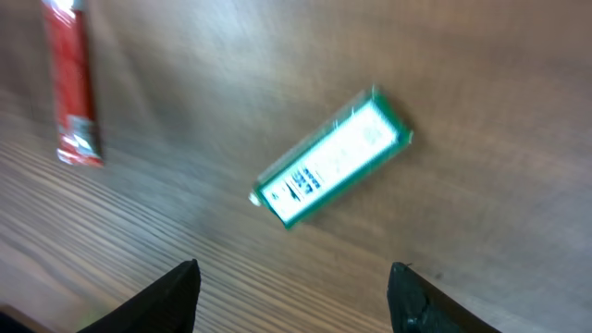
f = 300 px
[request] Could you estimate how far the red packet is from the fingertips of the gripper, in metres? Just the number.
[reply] 0.241
